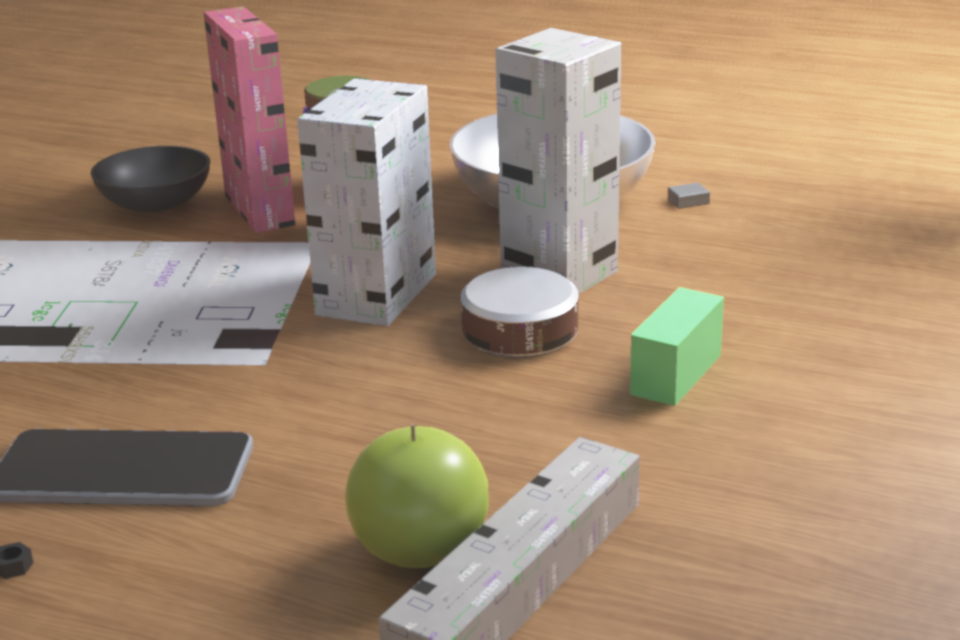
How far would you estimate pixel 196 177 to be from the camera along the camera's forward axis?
1.268m

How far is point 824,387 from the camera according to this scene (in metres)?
0.979

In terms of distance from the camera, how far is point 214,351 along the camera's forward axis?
1.050 meters

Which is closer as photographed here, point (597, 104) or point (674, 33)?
point (597, 104)

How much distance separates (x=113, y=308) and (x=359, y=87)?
256 millimetres

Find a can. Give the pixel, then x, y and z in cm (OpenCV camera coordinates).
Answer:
[519, 312], at (2.8, -0.5, 101.4)

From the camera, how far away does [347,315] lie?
3.561 feet

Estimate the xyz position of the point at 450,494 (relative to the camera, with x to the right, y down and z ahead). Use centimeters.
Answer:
(-1.6, 9.4, 77.8)

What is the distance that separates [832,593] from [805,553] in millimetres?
37

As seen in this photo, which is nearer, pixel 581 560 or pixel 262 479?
pixel 581 560

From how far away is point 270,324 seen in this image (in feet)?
3.562

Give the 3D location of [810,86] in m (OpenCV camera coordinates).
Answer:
(0.351, -0.248, 1.537)

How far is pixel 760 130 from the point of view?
1424 millimetres

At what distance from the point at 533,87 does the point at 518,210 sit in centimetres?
10.2

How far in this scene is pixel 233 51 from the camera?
116.8 centimetres

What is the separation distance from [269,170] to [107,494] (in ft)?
1.362

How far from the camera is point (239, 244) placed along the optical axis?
1.217 m

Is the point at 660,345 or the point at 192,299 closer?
the point at 660,345
